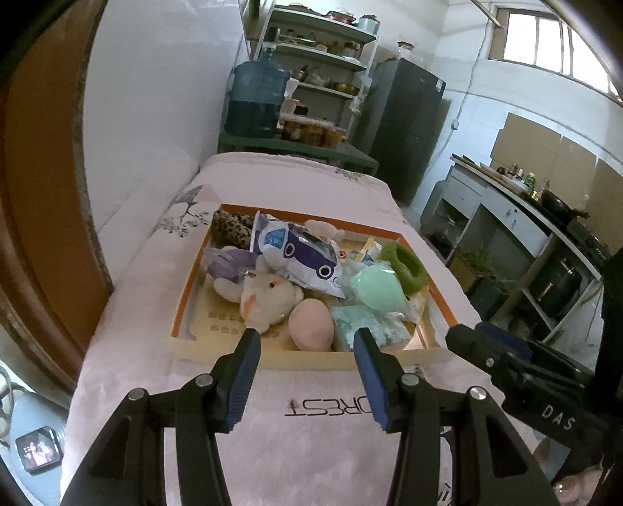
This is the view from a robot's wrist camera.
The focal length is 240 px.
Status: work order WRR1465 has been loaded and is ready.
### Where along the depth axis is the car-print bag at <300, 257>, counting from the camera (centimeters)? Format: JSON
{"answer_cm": 22.8}

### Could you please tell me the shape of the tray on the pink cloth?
Roughly rectangular

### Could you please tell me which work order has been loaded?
The loaded work order is WRR1465.

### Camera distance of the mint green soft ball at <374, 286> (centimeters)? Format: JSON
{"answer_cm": 22.0}

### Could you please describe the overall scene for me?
A shallow box with an orange rim sits on a pale pink cloth, filled with soft toys and packaged items. Black gripper fingers reach in from the bottom of the view. Behind are shelves with pots, a large blue water bottle, a dark refrigerator and a kitchen counter with pans.

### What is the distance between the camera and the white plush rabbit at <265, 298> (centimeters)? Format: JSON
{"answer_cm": 20.6}

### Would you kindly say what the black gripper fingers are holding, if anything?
The gripper fingers are open and not holding anything.

